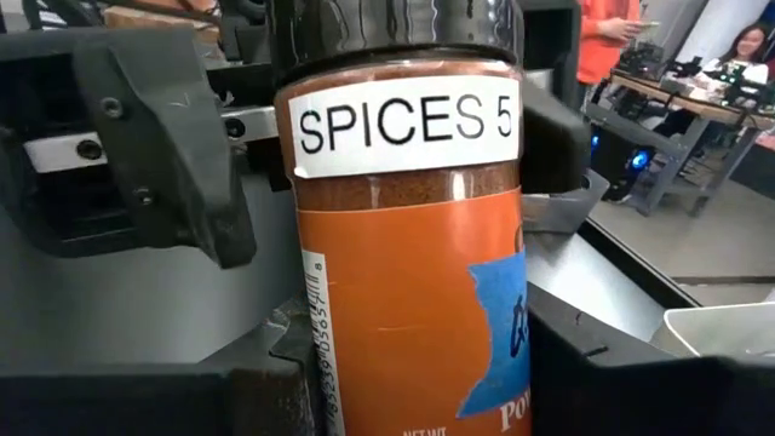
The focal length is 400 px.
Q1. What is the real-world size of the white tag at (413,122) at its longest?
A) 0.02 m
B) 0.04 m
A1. B)

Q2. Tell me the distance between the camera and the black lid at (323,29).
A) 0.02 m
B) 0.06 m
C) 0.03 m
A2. B)

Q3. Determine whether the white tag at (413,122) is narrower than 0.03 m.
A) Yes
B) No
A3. A)

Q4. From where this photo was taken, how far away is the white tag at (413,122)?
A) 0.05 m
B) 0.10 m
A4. A)

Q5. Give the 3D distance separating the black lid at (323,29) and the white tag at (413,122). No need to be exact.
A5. 0.02 m

